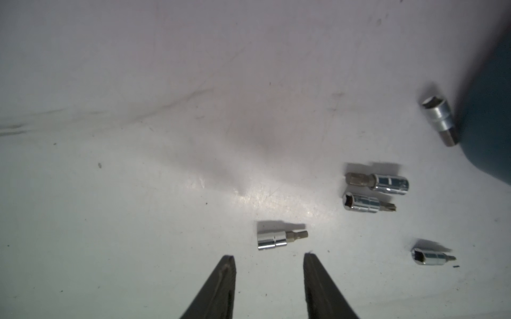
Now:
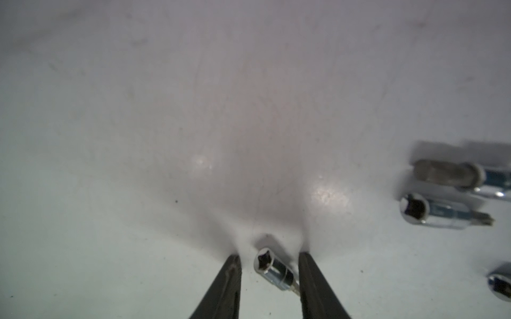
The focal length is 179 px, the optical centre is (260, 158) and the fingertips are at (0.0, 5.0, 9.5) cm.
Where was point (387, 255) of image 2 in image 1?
[342, 236]
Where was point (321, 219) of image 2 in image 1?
[298, 212]
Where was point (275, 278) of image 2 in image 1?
[269, 245]
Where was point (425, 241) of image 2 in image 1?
[364, 225]
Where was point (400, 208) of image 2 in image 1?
[343, 202]
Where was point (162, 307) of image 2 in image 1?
[183, 294]
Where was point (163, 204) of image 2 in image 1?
[198, 206]
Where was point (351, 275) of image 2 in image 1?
[322, 255]
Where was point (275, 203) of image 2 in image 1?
[269, 202]
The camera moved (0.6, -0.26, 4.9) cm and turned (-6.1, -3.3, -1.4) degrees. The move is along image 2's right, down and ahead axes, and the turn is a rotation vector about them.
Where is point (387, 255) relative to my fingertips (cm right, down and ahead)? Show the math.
Match in image 1: (342, 236)
Lens distortion: small
Corrected for the turn = (342, 236) rotated by (6.1, 3.3, 1.4) degrees = (349, 218)
Disparity in x = 349 − 387 = -38 px
Pixels from centre = 349 − 260 = 89 px
Depth = (focal length × move right − pixels from centre × move ahead) / disparity = (179 × 0.6 − 89 × 4.9) / (-38) = (107.4 − 436.1) / (-38) = -328.7 / (-38) = 8.7 cm
Right of the camera ≈ 6.1 cm
Down from the camera ≈ 4.4 cm
Offset = (right, down, depth) − fingertips = (6.1, 4.4, 8.7) − (0.0, 5.0, 9.5) = (6.1, -0.6, -0.8) cm
Between the fingers? no
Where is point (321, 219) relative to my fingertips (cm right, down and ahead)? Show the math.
Match in image 1: (298, 212)
Lens distortion: small
Corrected for the turn = (298, 212) rotated by (6.1, 3.3, 1.4) degrees = (307, 193)
Disparity in y = 193 − 219 = -26 px
Pixels from centre = 193 − 158 = 35 px
Depth = (focal length × move down − pixels from centre × move ahead) / disparity = (179 × (-0.26) − 35 × 4.9) / (-26) = (-46.54 − 171.5) / (-26) = -218.04 / (-26) = 8.4 cm
Right of the camera ≈ 2.9 cm
Down from the camera ≈ 2.7 cm
Offset = (right, down, depth) − fingertips = (2.9, 2.7, 8.4) − (0.0, 5.0, 9.5) = (2.9, -2.3, -1.1) cm
Between the fingers? no
